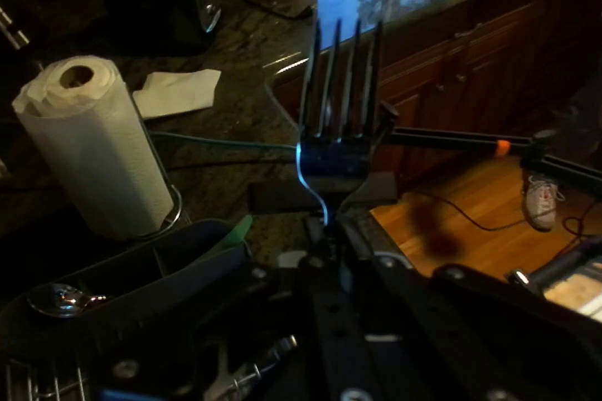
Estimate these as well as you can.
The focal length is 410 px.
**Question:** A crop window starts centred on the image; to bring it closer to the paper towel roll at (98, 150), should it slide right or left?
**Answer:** left

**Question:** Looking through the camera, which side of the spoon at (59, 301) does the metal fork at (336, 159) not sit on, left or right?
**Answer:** left

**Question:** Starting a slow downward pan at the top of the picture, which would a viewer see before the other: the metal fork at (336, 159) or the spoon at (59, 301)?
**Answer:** the metal fork

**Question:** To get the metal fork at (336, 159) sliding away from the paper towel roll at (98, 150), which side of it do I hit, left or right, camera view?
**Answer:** left

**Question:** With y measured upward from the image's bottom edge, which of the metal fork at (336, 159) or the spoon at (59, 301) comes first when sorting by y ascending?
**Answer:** the spoon

